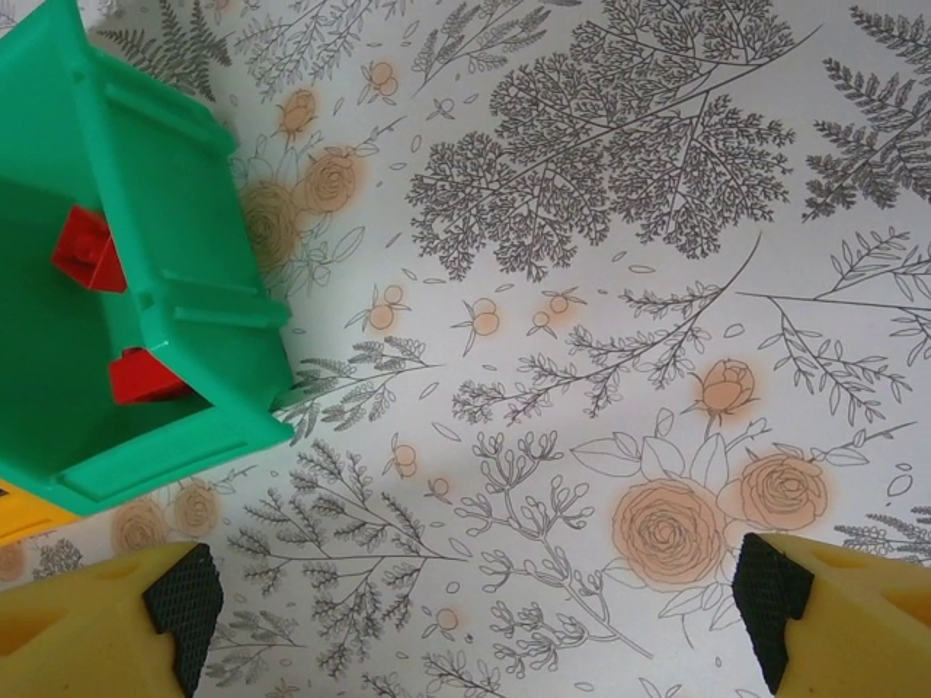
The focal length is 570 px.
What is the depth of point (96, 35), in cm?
31.0
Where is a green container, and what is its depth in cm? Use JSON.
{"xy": [160, 291], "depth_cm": 19.0}
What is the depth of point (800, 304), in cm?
19.2
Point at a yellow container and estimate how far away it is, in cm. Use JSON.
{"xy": [18, 519], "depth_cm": 27.1}
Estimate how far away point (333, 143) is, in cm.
25.6
